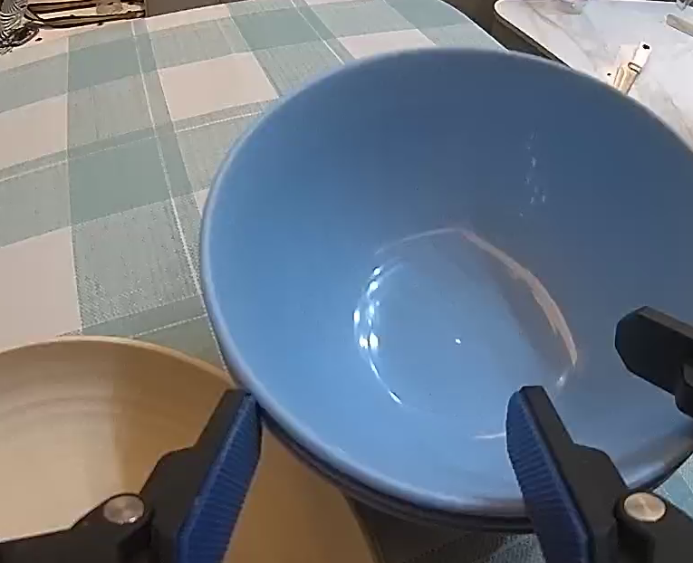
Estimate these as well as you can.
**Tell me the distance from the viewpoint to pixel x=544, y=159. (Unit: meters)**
0.205 m.

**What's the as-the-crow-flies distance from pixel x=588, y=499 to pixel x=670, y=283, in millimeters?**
Looks like 119 mm.

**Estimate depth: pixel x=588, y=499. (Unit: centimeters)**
Its depth is about 7.8 cm.

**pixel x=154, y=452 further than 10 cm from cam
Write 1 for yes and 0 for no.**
1

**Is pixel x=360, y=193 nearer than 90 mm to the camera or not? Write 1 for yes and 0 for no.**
0

